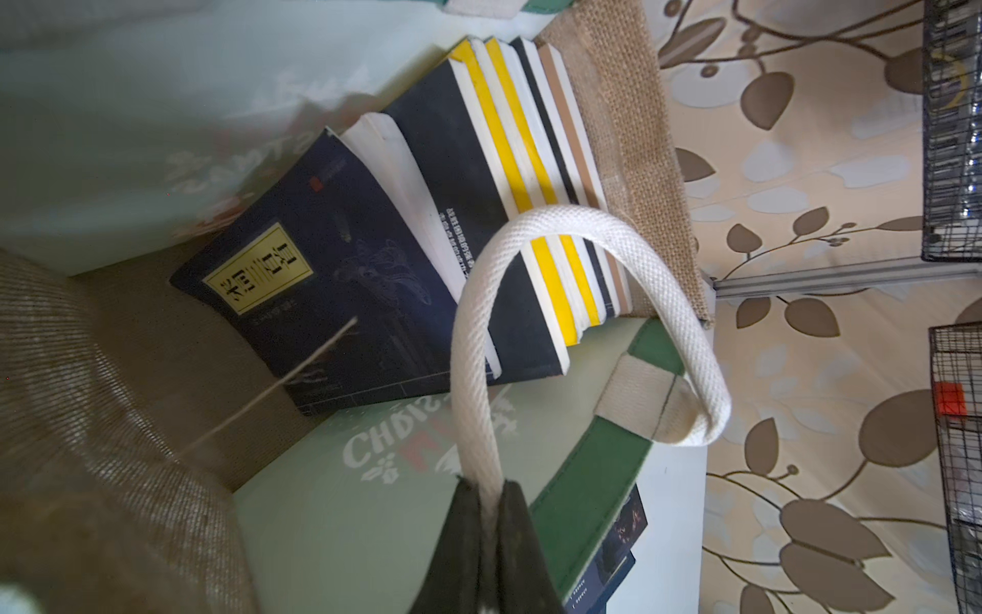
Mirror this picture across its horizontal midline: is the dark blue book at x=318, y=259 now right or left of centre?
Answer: left
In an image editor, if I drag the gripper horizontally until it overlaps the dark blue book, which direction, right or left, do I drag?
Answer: left
